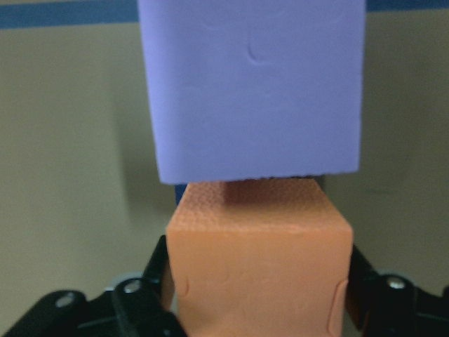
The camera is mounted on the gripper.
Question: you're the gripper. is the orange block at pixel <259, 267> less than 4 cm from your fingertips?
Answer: no

